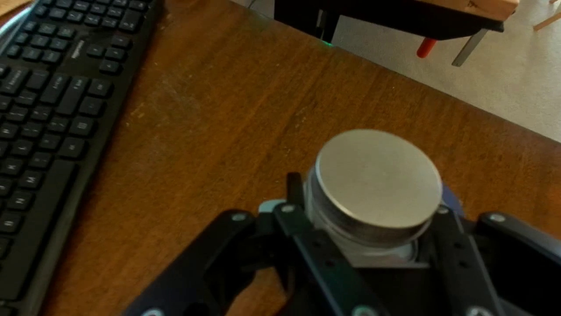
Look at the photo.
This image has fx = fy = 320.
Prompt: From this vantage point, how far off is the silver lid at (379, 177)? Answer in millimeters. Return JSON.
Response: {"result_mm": 113}

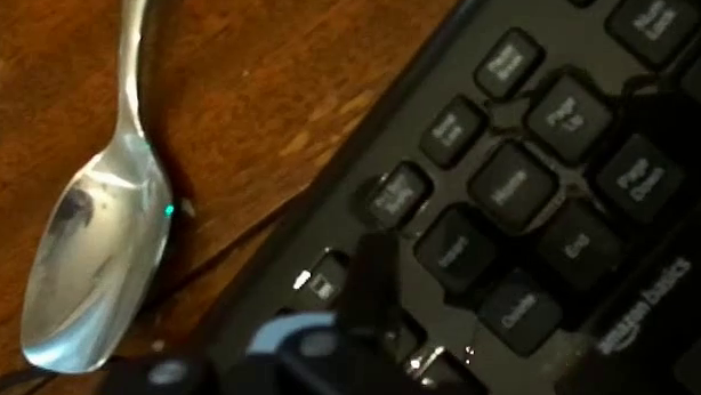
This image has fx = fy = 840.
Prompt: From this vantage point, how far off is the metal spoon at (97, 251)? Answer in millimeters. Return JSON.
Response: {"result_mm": 232}

